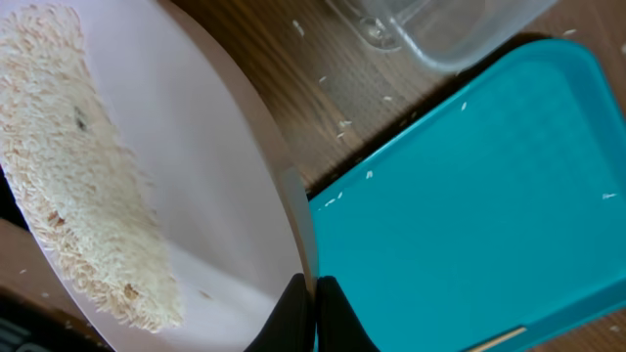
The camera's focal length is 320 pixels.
For this image, is the spot at pixel <472, 17> less than 100 mm away from the camera? Reply YES or NO.
Answer:
NO
how far between the spot at pixel <581, 209> and the spot at pixel <594, 288>
Tell me briefly.
Answer:
My estimate is 111 mm.
Depth reading at the spot at pixel <594, 288>? Tell me briefly.
Answer:
It's 329 mm away.
I'm wondering how far the spot at pixel <610, 84> is from the spot at pixel <546, 116>. Tell me briefly.
Answer:
Best guess: 50 mm.
how far away is the spot at pixel <371, 297> from the camera in this shot
Tell me briefly.
Answer:
It's 325 mm away.
farther from camera: the spot at pixel <505, 297> or the spot at pixel <610, 84>? Tell me briefly.
Answer:
The spot at pixel <505, 297>, I'd say.
How long would a straight line from the spot at pixel <505, 297> to the spot at pixel <371, 297> be? Tell me briefly.
Answer:
Roughly 143 mm.
Has the spot at pixel <581, 209> got more than 500 mm of space between it and the camera? Reply YES or NO.
Answer:
NO
